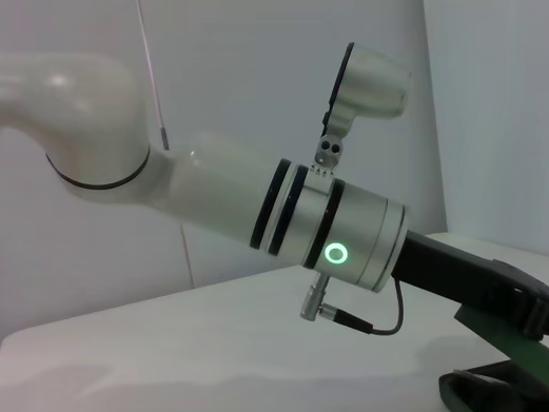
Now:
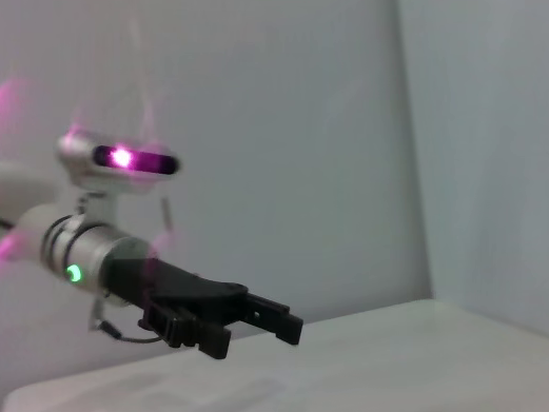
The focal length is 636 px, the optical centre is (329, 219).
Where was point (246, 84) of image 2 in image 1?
[246, 2]
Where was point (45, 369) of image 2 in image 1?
[48, 309]
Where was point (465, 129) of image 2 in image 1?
[485, 44]
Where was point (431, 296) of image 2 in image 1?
[446, 229]
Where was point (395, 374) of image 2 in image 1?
[415, 305]
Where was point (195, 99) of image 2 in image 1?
[192, 19]
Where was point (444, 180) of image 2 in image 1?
[461, 104]
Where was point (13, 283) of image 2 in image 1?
[8, 221]
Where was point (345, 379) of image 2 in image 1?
[362, 311]
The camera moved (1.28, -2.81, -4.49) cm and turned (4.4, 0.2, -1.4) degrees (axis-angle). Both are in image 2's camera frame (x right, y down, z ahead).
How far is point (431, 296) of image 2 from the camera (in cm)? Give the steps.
Same point in image 1: (446, 229)
Lens distortion: small
With the camera's turn undone = (446, 229) rotated by (-4.4, -0.2, 1.4) degrees = (443, 281)
Parallax in y = 281 - 296 = -15 px
Pixels from centre = 281 - 219 = 62 px
Depth = (focal length × move down - pixels from centre × move ahead) / parallax = (636 × (-2.81) - 62 × (-4.49)) / (-15) = (-1787.16 - (-278.38)) / (-15) = -1508.78 / (-15) = 100.6 cm
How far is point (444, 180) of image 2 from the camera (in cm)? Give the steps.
Same point in image 1: (461, 104)
Lens distortion: small
With the camera's turn undone = (461, 104) rotated by (-4.4, -0.2, 1.4) degrees = (459, 157)
Parallax in y = 157 - 180 = -23 px
Pixels from centre = 157 - 219 = -62 px
Depth = (focal length × move down - pixels from centre × move ahead) / parallax = (636 × (-2.81) - (-62) × (-4.49)) / (-23) = (-1787.16 - 278.38) / (-23) = -2065.54 / (-23) = 89.8 cm
